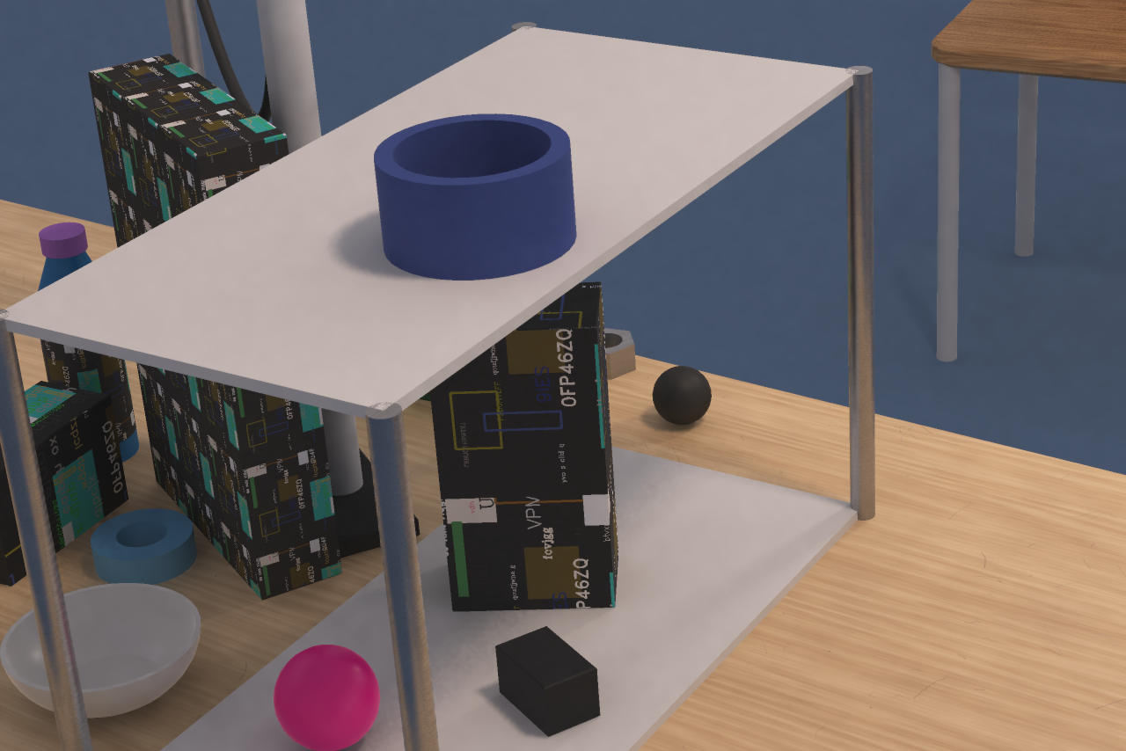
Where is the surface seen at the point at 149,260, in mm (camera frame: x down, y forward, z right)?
(-56, 1120, -202)

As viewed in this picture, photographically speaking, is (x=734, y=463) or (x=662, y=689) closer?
(x=662, y=689)

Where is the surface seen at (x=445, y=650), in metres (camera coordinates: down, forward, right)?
(0.157, 1.311, -0.067)

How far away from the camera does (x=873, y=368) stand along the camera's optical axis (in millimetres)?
1379

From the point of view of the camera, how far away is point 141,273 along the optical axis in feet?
3.63

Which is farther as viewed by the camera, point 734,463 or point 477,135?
point 734,463

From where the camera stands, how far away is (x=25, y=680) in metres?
1.26

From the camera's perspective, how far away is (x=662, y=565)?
1.38 m

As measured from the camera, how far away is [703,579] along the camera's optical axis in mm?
1361

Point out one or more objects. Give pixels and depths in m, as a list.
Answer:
- block (548,681): 1.219 m
- ball (682,395): 1.526 m

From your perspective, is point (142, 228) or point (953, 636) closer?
point (953, 636)

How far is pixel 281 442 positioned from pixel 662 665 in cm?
26.2

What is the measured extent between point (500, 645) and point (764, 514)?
24.2 cm

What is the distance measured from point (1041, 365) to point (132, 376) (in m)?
1.78

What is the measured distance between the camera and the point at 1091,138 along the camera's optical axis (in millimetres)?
3906

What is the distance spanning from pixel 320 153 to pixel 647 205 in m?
0.20

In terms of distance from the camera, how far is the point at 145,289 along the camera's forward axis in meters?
1.09

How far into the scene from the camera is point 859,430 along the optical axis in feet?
4.57
